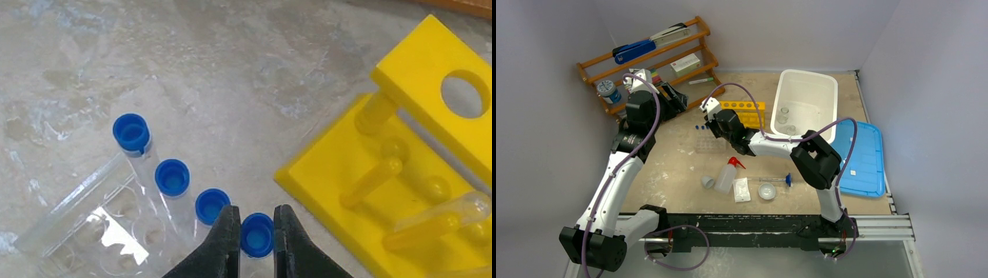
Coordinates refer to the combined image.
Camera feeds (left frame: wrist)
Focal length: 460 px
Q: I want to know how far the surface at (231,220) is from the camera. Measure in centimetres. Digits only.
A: 12.6
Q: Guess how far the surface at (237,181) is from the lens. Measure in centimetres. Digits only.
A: 25.8
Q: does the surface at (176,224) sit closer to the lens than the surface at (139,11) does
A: Yes.
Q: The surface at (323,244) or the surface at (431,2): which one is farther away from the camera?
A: surface at (431,2)
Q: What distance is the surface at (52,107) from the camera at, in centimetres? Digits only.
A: 26.4
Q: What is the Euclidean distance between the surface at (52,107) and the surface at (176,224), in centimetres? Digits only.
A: 9.8
